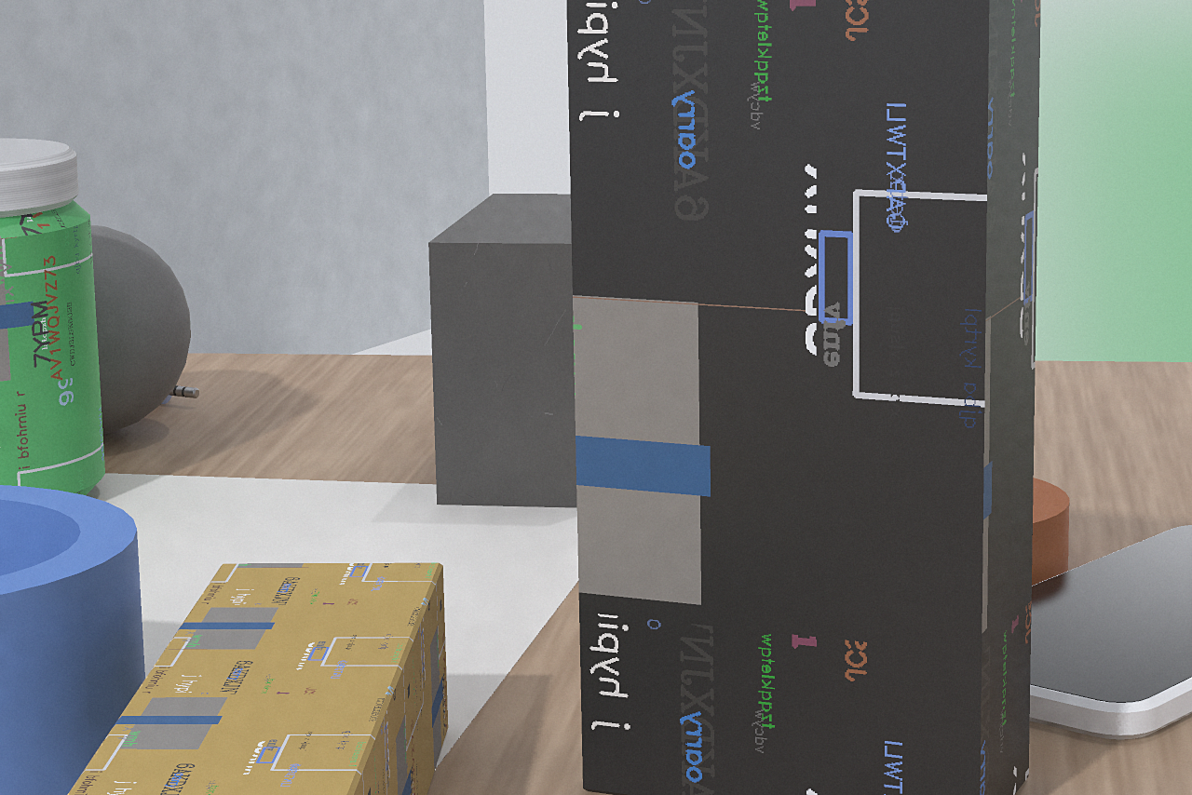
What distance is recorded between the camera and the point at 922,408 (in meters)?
0.523

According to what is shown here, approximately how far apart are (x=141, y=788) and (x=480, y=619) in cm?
22.6

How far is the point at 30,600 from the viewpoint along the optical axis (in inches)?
21.61

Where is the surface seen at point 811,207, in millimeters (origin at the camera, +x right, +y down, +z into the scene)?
(40, -36, 523)

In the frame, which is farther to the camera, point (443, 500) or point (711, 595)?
point (443, 500)

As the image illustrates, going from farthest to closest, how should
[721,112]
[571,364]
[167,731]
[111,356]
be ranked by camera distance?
[111,356]
[571,364]
[721,112]
[167,731]

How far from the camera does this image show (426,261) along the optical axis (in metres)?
5.883

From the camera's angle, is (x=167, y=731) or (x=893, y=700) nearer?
(x=167, y=731)

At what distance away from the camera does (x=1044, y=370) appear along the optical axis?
0.959 meters

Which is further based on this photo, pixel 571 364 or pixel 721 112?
pixel 571 364

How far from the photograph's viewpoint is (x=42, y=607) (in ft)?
1.808

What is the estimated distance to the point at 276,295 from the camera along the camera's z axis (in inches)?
214.03

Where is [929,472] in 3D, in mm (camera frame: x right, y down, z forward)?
(63, 14, 525)

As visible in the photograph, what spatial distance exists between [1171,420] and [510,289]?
0.764ft

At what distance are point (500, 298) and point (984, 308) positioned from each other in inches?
11.13

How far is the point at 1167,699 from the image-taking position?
59.7cm

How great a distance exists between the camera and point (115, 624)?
1.877 ft

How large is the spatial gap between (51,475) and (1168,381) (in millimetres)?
378

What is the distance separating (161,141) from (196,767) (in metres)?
4.701

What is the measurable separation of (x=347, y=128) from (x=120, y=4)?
0.742m

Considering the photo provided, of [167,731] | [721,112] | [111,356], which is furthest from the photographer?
[111,356]

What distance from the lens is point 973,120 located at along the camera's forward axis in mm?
508

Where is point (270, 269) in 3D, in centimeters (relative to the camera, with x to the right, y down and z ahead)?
(-63.0, -24.8, 541.3)
